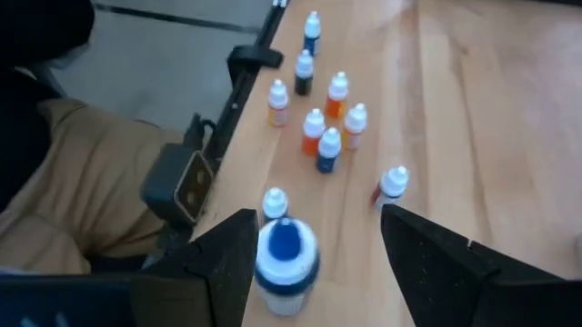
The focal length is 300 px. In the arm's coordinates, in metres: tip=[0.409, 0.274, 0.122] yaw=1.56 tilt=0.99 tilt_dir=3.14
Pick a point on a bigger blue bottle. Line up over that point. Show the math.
Bigger blue bottle: at (284, 254)
Spot straight below the gripper: (311, 292)
Error right in the image ≈ -0.015 m
Error up in the image ≈ -0.005 m, after correcting for the viewing angle (in raw pixels, the point is above the landing spot)
Image right, in the arm's axes = (cos(yaw), sin(yaw)) = (cos(1.56), sin(1.56)) = (0.011, 1.000)
Image up, in the arm's axes = (-sin(yaw), cos(yaw)) = (-1.000, 0.011)
Move = error right · image right + error up · image up = -0.015 · (0.011, 1.000) + (-0.005) · (-1.000, 0.011) = (0.005, -0.015) m
Target = tip + move = (0.409, 0.274) + (0.005, -0.015) = (0.414, 0.259) m
Distance to move = √(0.005² + (-0.015)²) = 0.016 m
Lined up to begin with (within 0.02 m)? 0.016 < 0.02, so yes
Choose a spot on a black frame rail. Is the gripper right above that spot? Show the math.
Black frame rail: at (245, 82)
Spot straight below the gripper: (311, 292)
Error right in the image ≈ -0.064 m
Error up in the image ≈ 0.218 m
Image right, in the arm's axes = (cos(yaw), sin(yaw)) = (cos(1.56), sin(1.56)) = (0.011, 1.000)
Image up, in the arm's axes = (-sin(yaw), cos(yaw)) = (-1.000, 0.011)
Move = error right · image right + error up · image up = -0.064 · (0.011, 1.000) + 0.218 · (-1.000, 0.011) = (-0.219, -0.062) m
Target = tip + move = (0.409, 0.274) + (-0.219, -0.062) = (0.190, 0.212) m
Distance to move = √((-0.219)² + (-0.062)²) = 0.228 m
Lined up (within 0.02 m)? 0.228 ≥ 0.02, so no
